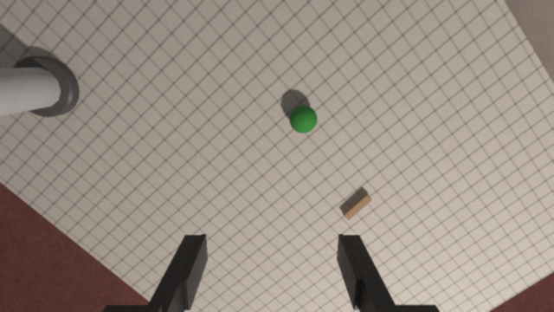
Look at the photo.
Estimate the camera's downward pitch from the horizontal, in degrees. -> about 73°
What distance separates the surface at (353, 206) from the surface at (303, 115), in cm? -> about 18.6cm
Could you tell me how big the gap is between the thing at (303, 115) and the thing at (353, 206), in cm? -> about 15.0cm
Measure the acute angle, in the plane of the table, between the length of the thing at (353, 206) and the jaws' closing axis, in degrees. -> about 47°
